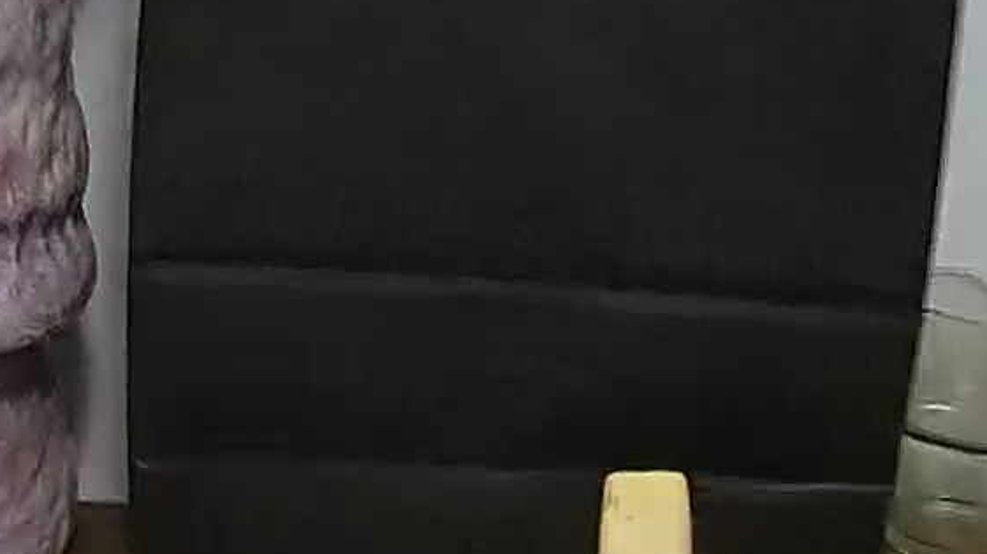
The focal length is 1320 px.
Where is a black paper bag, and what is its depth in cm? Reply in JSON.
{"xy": [551, 29], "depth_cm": 39.3}
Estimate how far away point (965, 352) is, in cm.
51.1
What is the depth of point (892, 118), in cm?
40.3
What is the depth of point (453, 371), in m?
0.411
